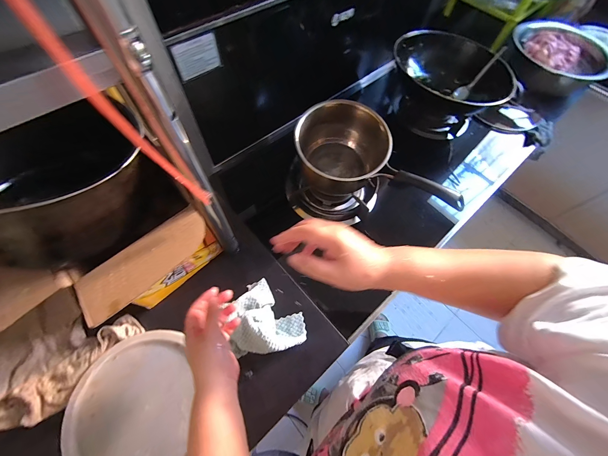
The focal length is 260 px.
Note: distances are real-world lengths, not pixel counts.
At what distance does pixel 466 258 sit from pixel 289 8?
0.929 metres

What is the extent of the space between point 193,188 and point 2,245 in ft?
0.694

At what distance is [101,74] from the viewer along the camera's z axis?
0.619 feet

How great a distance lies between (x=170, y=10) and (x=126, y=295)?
0.936 metres

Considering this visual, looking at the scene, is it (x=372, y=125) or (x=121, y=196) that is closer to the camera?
(x=121, y=196)

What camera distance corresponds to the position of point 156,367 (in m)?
0.456

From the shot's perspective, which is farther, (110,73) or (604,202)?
(604,202)

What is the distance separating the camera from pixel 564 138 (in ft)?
3.907

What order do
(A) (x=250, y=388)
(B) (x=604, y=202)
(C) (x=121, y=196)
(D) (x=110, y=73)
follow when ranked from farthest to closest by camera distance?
(B) (x=604, y=202)
(A) (x=250, y=388)
(C) (x=121, y=196)
(D) (x=110, y=73)

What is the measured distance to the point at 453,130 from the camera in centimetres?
75.9

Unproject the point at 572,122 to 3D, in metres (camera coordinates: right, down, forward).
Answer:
(1.189, -0.467, 1.136)

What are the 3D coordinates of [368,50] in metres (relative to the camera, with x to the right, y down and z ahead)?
(0.304, -0.839, 1.216)

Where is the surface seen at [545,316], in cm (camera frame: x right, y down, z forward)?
(21.5, 7.9, 22.9)

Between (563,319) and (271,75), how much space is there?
0.910 meters

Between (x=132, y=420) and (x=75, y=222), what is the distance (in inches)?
13.99

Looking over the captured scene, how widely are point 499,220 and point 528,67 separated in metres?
1.030

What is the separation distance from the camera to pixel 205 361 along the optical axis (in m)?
0.318

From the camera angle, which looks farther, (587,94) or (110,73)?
(587,94)

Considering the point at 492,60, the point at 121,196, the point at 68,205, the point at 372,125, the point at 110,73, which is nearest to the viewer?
the point at 110,73

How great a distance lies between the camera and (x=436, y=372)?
0.225m

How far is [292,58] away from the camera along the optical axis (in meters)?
0.878

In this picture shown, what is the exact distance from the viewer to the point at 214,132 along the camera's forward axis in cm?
78.2

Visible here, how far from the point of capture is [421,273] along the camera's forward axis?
28.0 cm
